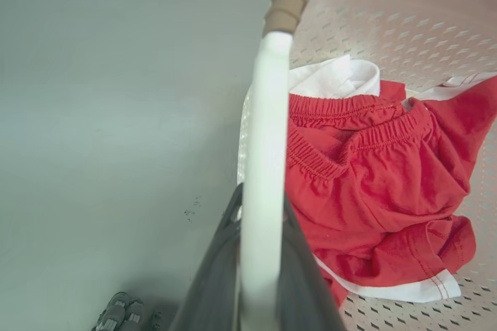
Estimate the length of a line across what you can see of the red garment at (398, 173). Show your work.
Actual size ≈ 17.1 cm
Opposite edges: (393, 83), (406, 282)
Apparent size = sqrt((406 - 393)^2 + (282 - 83)^2) = 199 px
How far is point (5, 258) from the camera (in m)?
0.295
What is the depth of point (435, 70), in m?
0.215
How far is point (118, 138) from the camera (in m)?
0.317
